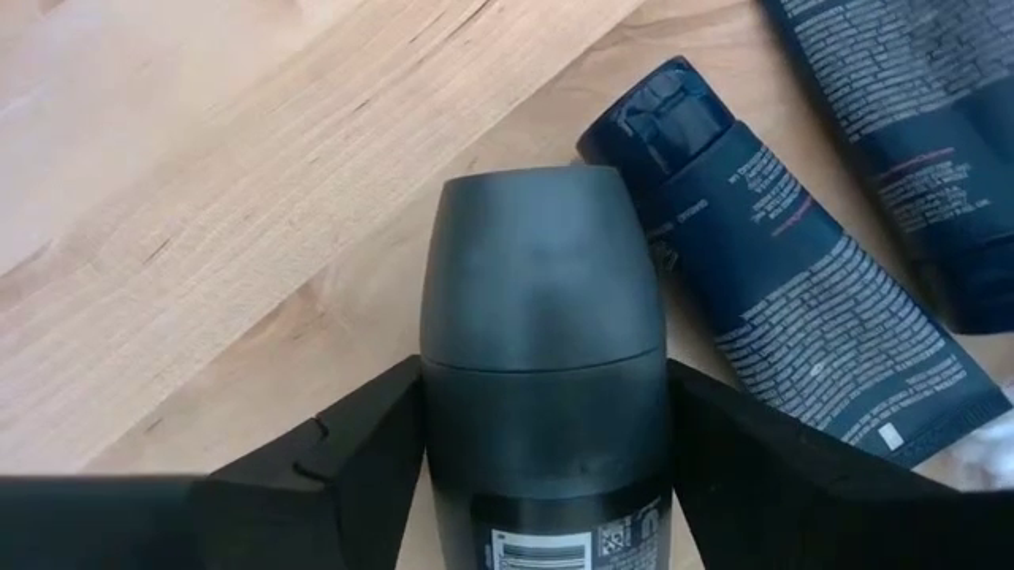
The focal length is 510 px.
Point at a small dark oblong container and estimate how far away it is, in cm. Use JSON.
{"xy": [542, 357], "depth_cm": 7.8}
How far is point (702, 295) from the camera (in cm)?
10.1
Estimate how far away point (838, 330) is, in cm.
9.6
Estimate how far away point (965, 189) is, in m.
0.10
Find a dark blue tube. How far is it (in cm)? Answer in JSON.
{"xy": [792, 301], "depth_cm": 9.6}
